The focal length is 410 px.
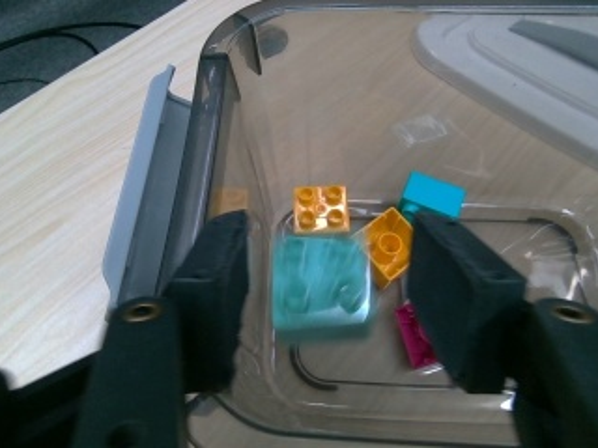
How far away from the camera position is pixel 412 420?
0.21m

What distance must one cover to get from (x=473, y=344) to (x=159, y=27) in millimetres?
367

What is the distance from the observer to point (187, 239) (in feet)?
0.38

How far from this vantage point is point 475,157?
0.28 meters

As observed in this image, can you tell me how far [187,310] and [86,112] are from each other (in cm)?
28.7

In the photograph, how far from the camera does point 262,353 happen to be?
219 mm

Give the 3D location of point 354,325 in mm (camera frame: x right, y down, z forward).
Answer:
(28, 51, 205)

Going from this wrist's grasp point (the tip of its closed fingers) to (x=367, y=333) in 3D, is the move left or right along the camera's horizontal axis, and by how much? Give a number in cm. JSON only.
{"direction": "right", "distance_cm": 2.9}

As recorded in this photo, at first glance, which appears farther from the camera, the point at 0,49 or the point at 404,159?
the point at 0,49

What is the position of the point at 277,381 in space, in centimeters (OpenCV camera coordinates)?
(-1.1, 8.3, 21.3)

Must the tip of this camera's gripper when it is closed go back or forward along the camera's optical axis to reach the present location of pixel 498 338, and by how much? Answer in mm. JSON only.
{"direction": "back", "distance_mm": 41}

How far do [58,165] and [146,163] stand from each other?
196mm

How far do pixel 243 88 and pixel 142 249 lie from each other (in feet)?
0.27

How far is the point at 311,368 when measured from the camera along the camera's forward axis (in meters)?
0.22

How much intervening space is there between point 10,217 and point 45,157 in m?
0.05

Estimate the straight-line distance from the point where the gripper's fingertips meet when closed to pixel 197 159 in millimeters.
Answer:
52

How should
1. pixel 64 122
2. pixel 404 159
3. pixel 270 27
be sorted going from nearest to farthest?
pixel 270 27
pixel 404 159
pixel 64 122

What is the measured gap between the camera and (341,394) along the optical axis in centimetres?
21.0

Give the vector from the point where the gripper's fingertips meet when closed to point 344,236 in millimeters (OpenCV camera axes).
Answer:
(17, -1, 113)

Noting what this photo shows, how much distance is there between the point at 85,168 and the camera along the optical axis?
27.9cm

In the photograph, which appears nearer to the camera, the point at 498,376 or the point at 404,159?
the point at 498,376

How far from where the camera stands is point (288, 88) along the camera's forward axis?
0.18 meters

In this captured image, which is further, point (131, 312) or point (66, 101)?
point (66, 101)

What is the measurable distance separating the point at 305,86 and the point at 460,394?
173 mm

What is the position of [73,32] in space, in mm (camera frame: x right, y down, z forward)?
(-720, -613, 1281)

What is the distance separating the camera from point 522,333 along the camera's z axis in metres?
0.07

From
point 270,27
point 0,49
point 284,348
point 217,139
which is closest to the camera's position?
point 217,139
